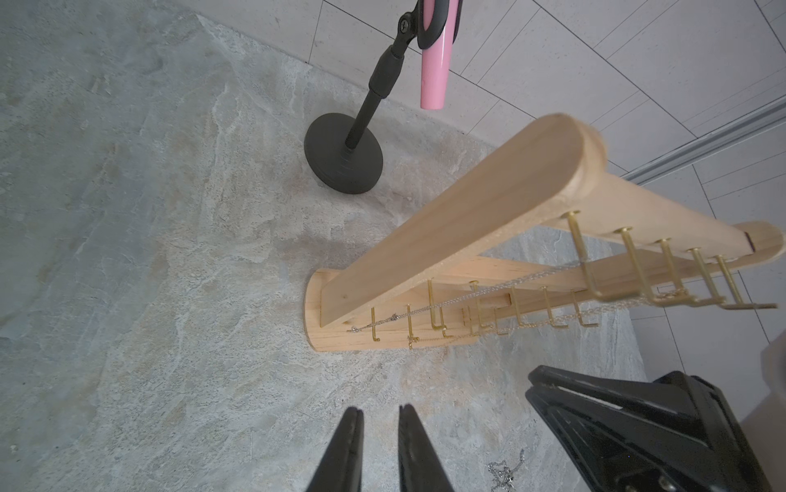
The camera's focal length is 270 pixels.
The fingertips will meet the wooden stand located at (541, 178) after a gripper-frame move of 0.048 m right, 0.071 m up and 0.021 m forward.
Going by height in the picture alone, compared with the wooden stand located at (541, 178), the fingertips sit lower.
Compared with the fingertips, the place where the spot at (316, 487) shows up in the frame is lower.
